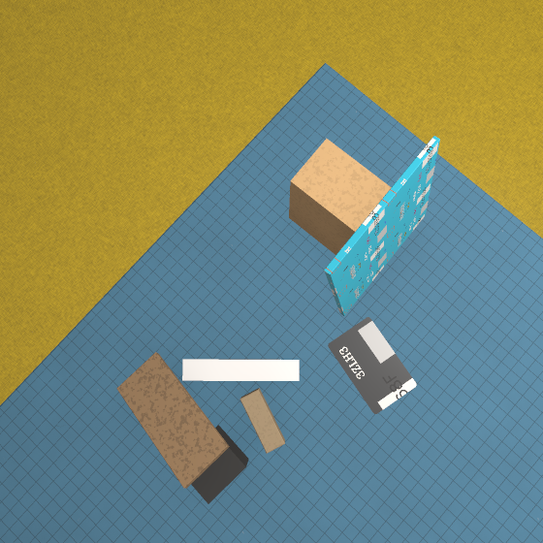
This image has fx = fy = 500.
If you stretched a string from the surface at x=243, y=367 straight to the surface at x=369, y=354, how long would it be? about 13.2 centimetres
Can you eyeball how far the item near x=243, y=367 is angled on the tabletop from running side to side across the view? about 0 degrees
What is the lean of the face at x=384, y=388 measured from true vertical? about 90 degrees
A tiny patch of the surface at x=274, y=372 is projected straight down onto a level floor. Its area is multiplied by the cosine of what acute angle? about 0 degrees
